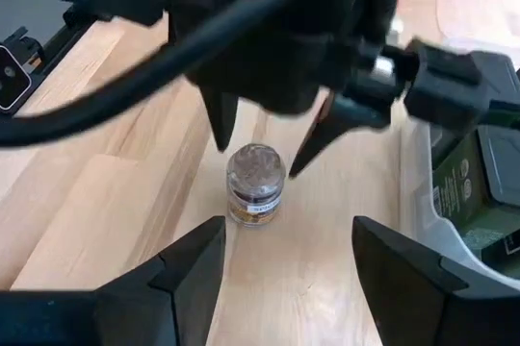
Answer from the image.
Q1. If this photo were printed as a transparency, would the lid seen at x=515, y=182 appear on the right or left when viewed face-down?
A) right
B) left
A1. B) left

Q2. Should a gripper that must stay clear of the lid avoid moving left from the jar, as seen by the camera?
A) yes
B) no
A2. B) no

